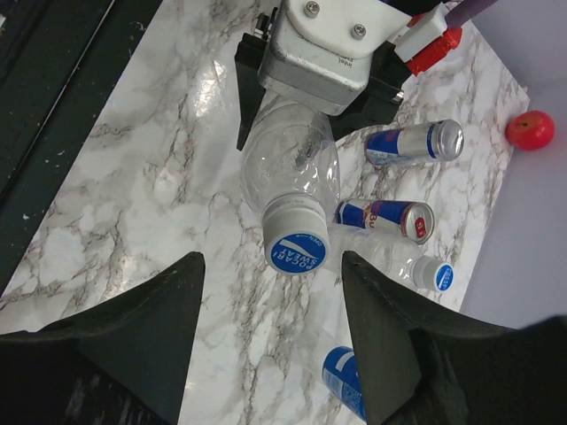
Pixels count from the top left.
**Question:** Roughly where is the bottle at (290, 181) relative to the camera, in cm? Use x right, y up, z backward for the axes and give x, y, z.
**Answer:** (0.2, 1.6, -16.7)

